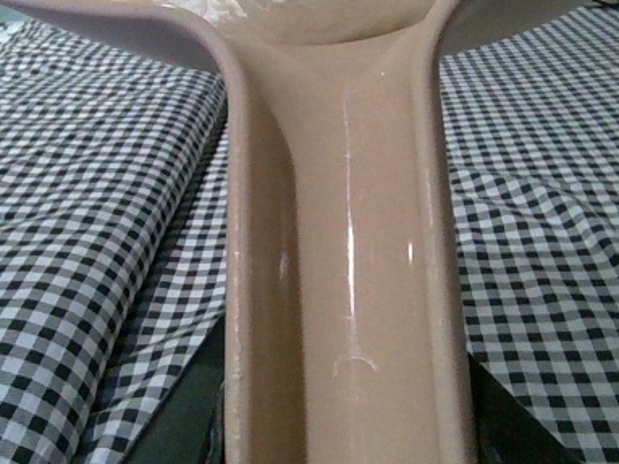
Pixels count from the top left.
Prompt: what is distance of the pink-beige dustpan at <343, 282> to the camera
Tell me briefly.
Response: 8.9 cm or so.

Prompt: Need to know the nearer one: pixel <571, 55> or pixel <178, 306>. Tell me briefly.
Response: Should be pixel <178, 306>.

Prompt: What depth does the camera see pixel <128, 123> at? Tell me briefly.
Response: Looks like 77.9 cm.

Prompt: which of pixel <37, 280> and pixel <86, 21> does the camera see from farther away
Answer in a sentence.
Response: It would be pixel <37, 280>.

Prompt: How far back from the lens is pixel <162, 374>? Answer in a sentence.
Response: It's roughly 49.3 cm from the lens.

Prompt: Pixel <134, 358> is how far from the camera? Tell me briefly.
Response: 52.0 cm.

